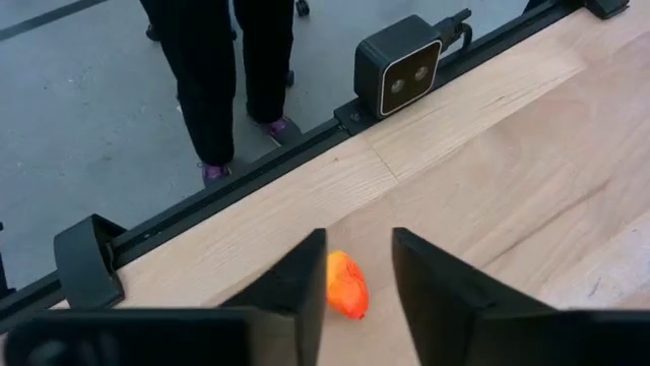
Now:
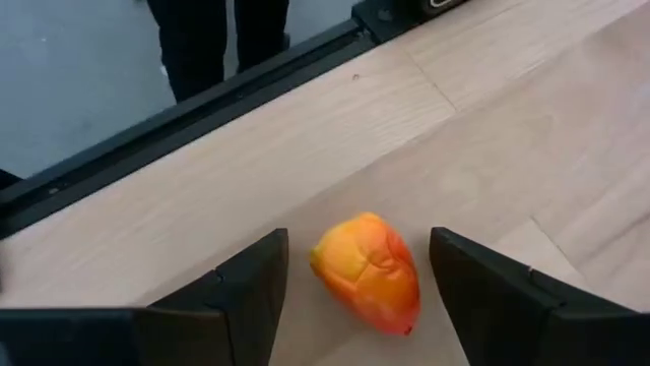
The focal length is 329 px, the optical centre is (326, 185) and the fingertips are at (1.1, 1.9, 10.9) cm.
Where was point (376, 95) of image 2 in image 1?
[348, 171]
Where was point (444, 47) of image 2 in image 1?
[392, 138]
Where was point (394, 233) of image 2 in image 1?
[352, 262]
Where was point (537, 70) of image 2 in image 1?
[451, 154]
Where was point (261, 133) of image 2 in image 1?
[274, 199]
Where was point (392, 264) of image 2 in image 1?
[350, 279]
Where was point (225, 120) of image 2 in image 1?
[251, 191]
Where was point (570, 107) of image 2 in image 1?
[470, 178]
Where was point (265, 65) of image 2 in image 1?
[277, 151]
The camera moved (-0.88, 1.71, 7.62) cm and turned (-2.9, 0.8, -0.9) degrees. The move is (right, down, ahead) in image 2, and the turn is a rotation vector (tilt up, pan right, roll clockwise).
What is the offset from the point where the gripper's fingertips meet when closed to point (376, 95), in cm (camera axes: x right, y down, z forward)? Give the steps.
Same point in image 1: (348, 171)
Lens distortion: small
Without the rotation = (348, 171) rotated by (2.9, -0.8, 0.9) degrees = (344, 155)
Parallax in y = 155 - 95 = 60 px
Pixels from centre = 155 - 185 = -30 px
Depth = (focal length × move down - pixels from centre × move ahead) / parallax = (329 × 1.71 - (-30) × 7.62) / 60 = (562.59 - (-228.6)) / 60 = 791.19 / 60 = 13.2 cm
Right of the camera = (x - centre x) × depth / focal length = (376 - 326) × 13.2 / 329 = 2.0 cm
Down from the camera = (y - centre y) × depth / focal length = (95 - 185) × 13.2 / 329 = -3.6 cm
From the fingertips = (right, down, depth) - fingertips = (2.0, -3.6, 13.2) - (1.1, 1.9, 10.9) = (0.9, -5.5, 2.3) cm
Would the fingertips close on that exact spot? no
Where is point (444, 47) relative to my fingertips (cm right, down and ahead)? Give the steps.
Same point in image 1: (392, 138)
Lens distortion: small
Without the rotation = (392, 138) rotated by (2.9, -0.8, 0.9) degrees = (389, 122)
Parallax in y = 122 - 47 = 75 px
Pixels from centre = 122 - 185 = -63 px
Depth = (focal length × move down - pixels from centre × move ahead) / parallax = (329 × 1.71 - (-63) × 7.62) / 75 = (562.59 - (-480.06)) / 75 = 1042.65 / 75 = 13.9 cm
Right of the camera = (x - centre x) × depth / focal length = (444 - 326) × 13.9 / 329 = 5.0 cm
Down from the camera = (y - centre y) × depth / focal length = (47 - 185) × 13.9 / 329 = -5.8 cm
From the fingertips = (right, down, depth) - fingertips = (5.0, -5.8, 13.9) - (1.1, 1.9, 10.9) = (3.9, -7.7, 3.0) cm
Would the fingertips close on that exact spot? no
